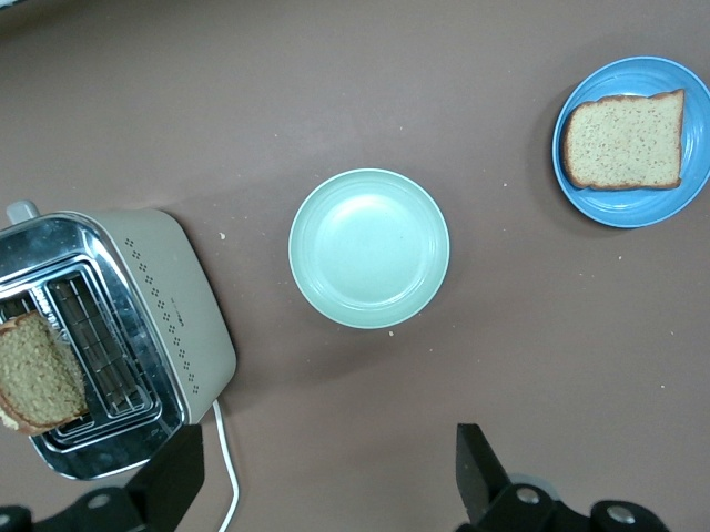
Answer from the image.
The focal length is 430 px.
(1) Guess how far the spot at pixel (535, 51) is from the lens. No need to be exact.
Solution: Roughly 52cm.
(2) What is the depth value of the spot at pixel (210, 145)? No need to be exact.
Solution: It's 54cm away.
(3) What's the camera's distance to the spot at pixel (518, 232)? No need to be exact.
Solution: It's 55cm away.
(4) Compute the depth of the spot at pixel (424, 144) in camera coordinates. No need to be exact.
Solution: The camera is 53cm from the spot at pixel (424, 144).
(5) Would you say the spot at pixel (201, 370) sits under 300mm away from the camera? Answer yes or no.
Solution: No
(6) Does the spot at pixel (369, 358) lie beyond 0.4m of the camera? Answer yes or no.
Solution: Yes
